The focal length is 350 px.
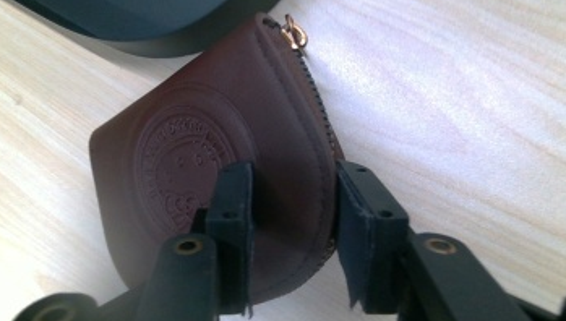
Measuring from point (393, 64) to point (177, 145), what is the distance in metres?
0.091

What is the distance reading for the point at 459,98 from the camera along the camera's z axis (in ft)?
0.461

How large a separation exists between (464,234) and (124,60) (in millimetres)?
171

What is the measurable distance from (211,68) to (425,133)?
8.8cm

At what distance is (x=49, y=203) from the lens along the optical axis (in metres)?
0.182

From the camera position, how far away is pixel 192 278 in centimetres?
6.0

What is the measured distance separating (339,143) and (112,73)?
0.117m

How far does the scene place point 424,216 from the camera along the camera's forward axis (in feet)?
0.474

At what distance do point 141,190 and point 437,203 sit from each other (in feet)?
0.383

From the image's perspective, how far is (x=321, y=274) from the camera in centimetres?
15.3

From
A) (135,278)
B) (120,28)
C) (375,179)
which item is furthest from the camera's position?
(120,28)

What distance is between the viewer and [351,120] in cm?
14.8

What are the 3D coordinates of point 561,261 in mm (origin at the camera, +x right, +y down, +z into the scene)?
(103, 38, 135)

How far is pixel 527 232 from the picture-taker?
0.450ft

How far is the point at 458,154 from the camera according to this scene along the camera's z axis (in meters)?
0.141

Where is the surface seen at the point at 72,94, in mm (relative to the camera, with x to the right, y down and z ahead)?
(-110, -34, 177)

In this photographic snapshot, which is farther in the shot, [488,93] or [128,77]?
[128,77]

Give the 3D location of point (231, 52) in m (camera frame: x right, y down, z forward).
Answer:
(-0.015, -0.031, 0.101)

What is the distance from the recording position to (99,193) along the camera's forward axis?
14.4cm

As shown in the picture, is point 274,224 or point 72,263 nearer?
point 274,224

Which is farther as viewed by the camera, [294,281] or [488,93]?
[488,93]

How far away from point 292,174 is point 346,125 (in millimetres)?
59

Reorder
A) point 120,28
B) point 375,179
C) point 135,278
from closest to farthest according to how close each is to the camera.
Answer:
point 375,179 < point 135,278 < point 120,28
